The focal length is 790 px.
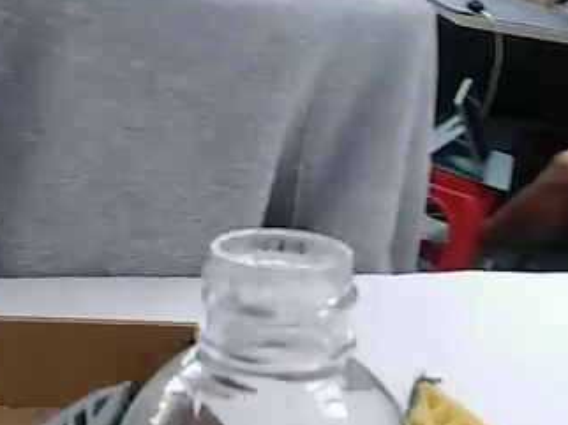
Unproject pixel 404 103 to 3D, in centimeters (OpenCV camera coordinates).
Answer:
(8.4, -7.6, 56.9)

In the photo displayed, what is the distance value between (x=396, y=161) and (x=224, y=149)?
0.138 m

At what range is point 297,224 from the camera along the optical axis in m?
0.581

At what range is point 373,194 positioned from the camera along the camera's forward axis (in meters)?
0.571

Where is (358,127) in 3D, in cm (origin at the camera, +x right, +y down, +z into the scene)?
(5.2, -5.9, 56.1)

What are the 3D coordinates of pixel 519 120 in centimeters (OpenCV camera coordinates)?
(59.3, -23.0, 207.2)

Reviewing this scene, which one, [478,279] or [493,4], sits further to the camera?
[493,4]

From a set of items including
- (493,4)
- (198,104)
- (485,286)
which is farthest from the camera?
(493,4)

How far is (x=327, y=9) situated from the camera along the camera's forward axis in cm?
50.9

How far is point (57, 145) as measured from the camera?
45.8 centimetres

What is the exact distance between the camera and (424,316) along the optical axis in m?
0.551

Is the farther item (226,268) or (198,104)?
(198,104)

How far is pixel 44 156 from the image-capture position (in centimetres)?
45.8

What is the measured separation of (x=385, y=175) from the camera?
1.873ft

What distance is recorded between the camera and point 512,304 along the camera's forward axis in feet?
1.948

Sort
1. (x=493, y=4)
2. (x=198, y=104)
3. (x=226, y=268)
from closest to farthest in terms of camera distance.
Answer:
(x=226, y=268) → (x=198, y=104) → (x=493, y=4)

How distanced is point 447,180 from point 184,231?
1.311 meters

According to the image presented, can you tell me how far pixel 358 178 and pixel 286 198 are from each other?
53 mm

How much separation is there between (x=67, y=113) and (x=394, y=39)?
0.229 metres

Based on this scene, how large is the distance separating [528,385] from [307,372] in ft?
1.436

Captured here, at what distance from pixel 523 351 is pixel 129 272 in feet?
0.867

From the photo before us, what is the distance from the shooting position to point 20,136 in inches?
17.75

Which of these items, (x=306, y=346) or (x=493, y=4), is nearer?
(x=306, y=346)
